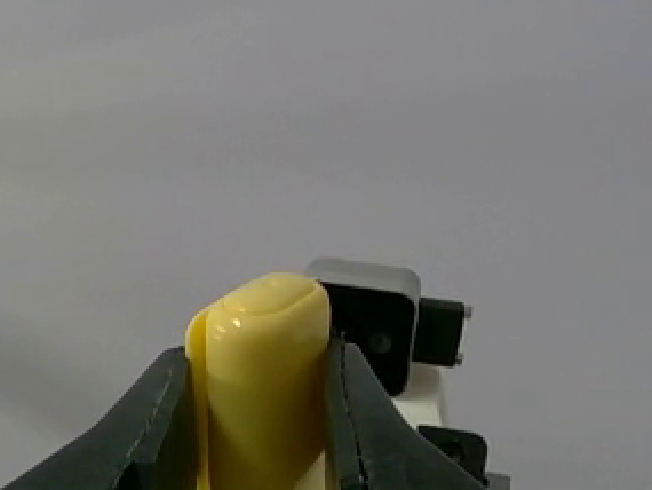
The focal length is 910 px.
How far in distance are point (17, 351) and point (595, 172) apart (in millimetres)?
475

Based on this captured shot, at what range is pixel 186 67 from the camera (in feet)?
2.165

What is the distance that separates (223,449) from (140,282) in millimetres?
589

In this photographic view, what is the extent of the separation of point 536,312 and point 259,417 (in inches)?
21.96

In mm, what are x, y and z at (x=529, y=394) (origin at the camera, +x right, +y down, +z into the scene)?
(151, 112, 678)

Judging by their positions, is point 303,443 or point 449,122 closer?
point 303,443

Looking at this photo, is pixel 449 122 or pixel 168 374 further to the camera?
pixel 449 122

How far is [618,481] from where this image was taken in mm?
682

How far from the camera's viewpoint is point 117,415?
4.36 inches

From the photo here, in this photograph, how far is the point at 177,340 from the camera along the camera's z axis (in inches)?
28.06

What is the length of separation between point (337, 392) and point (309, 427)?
0.015 metres

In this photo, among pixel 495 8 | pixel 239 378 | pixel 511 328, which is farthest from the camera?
pixel 511 328

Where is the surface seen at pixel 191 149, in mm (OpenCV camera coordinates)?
(-101, -71, 674)

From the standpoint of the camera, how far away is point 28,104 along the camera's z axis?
27.04 inches

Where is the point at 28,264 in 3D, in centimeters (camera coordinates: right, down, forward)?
(-23.9, 1.6, 71.9)

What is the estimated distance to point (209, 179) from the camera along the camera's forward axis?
2.224ft

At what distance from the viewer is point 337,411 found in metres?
0.115

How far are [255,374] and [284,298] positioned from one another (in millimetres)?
13

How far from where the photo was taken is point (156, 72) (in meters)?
0.664

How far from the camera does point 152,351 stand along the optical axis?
2.358 ft

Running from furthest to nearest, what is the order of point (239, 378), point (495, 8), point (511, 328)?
1. point (511, 328)
2. point (495, 8)
3. point (239, 378)

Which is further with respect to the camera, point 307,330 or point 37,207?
point 37,207

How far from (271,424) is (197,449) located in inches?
0.54
